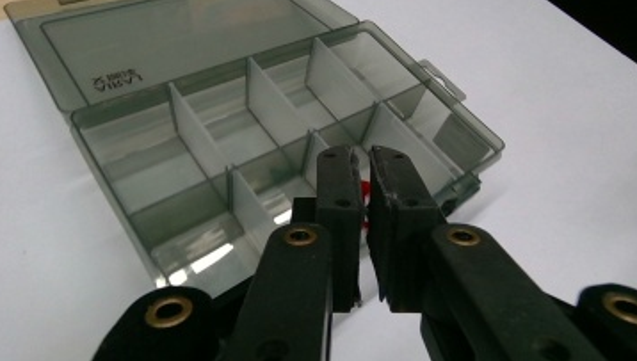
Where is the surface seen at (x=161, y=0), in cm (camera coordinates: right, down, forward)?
(-11.7, -13.5, 29.3)

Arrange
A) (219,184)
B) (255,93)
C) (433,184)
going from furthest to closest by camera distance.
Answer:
(255,93) > (433,184) > (219,184)

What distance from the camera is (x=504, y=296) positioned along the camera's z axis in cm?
4.9

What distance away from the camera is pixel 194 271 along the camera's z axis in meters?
0.193

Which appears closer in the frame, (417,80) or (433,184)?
(433,184)

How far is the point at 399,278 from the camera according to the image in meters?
0.073

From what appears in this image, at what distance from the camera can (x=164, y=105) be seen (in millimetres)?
216

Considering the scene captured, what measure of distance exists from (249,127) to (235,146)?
1.8 cm

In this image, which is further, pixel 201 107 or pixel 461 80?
pixel 461 80

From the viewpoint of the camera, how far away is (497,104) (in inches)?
12.18

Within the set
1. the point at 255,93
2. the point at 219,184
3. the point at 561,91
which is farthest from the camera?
the point at 561,91

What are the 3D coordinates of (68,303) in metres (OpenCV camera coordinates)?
(-0.112, 0.055, 0.177)

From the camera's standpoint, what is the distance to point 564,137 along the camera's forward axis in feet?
0.990

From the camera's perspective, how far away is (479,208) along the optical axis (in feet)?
0.809

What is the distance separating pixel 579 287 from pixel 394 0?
287mm

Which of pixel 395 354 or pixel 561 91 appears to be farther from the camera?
pixel 561 91

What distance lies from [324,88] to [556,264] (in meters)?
0.186

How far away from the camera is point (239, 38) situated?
0.282m

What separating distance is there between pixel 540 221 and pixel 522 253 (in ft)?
0.107

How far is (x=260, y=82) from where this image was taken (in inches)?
8.94

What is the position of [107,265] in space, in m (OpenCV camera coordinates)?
(-0.101, 0.041, 0.189)

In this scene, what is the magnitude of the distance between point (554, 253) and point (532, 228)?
0.77 inches

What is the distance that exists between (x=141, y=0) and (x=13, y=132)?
5.17 inches
